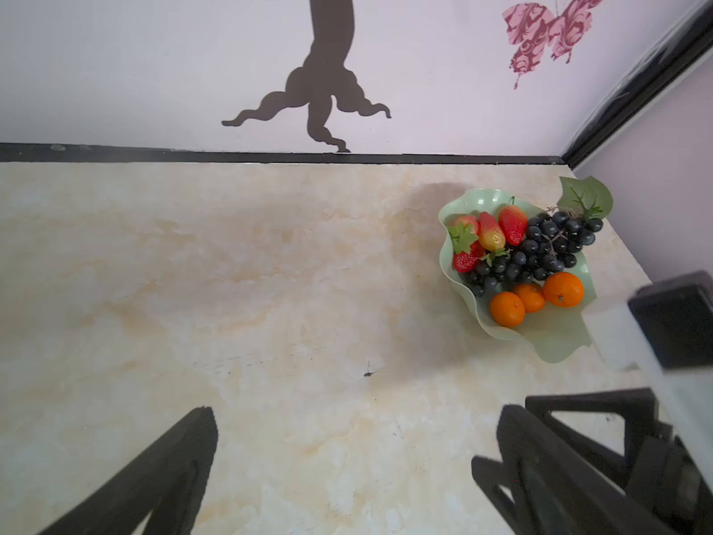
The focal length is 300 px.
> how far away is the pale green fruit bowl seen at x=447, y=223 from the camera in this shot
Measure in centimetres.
38.7
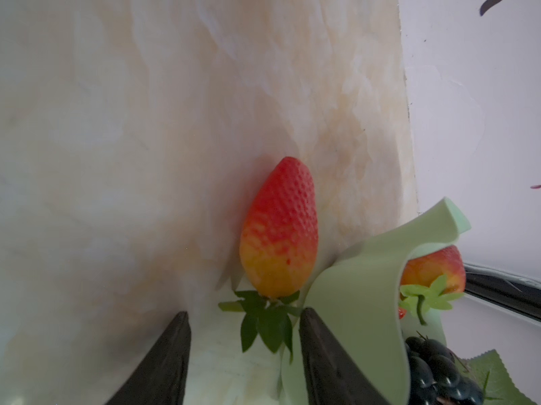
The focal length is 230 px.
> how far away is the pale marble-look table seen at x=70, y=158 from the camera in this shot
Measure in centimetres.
5.7
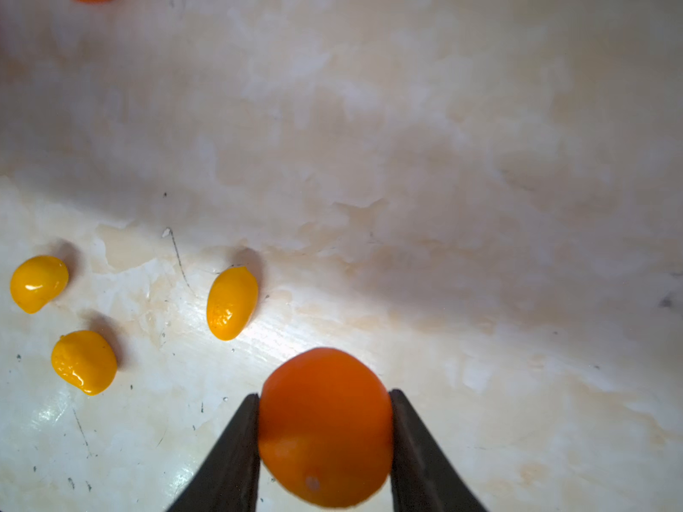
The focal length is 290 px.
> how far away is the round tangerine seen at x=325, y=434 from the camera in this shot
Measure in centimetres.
7.7
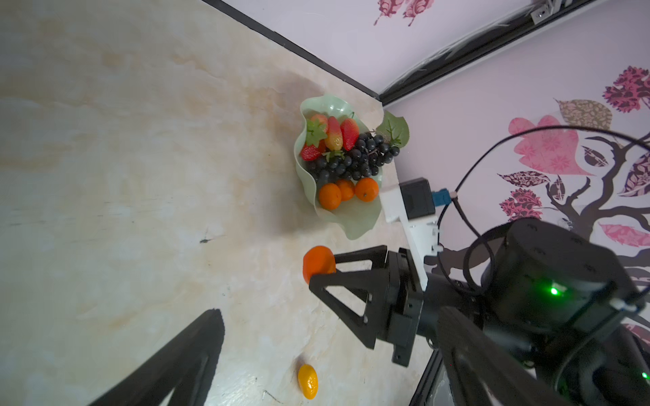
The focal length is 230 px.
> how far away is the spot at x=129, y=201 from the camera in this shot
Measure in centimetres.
20.4
